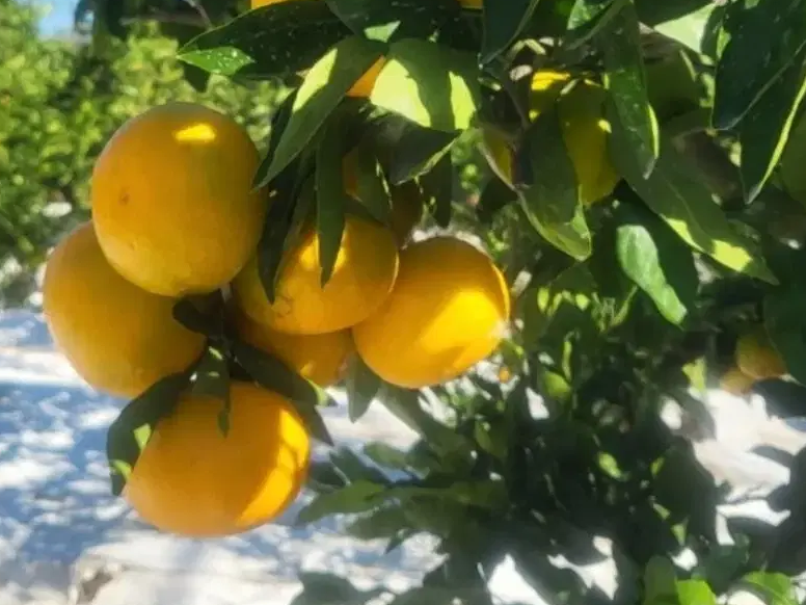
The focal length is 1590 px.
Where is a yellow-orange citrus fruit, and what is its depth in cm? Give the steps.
Pixel: (177, 200)
Edge pixels: (175, 295), (181, 102)
Span in pixels = √((181 − 175)² + (295 − 102)²) = 193 px
Physical span ≈ 9.1 cm
Depth = focal length × physical span / span in pixels = 1590 × 9.1 / 193 = 75.0 cm
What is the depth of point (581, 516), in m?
1.205
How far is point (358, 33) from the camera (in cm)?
66.3
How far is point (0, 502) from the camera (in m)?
3.982
